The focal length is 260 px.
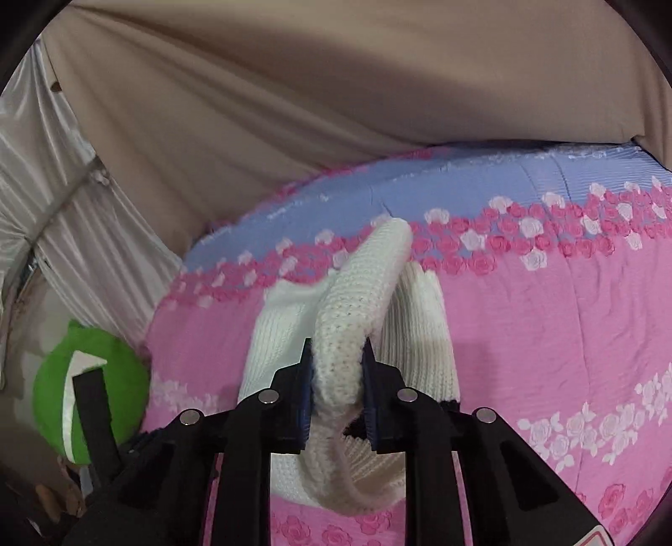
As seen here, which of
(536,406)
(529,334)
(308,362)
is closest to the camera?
(308,362)

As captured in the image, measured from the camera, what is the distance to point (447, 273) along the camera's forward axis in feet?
0.935

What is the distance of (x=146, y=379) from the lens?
434 millimetres

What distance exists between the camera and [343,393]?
0.098 m

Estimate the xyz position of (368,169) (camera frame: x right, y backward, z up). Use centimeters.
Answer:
(6.8, -51.9, 24.0)

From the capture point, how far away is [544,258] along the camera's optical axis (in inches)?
9.04

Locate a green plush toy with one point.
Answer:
[124,392]

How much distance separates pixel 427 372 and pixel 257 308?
306 mm

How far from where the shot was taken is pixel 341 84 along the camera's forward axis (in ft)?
1.153

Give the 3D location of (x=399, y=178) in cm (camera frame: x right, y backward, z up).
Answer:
(11.3, -43.8, 18.7)

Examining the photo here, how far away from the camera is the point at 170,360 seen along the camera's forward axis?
0.430m

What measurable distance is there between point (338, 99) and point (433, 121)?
17.8 cm

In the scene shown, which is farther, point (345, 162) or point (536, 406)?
point (345, 162)

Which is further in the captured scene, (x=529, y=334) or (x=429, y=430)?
(x=529, y=334)

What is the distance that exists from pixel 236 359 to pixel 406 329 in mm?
276

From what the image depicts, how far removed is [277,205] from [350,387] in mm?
577

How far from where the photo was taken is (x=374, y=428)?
0.069m

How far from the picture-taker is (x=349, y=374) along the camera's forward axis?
0.103 metres
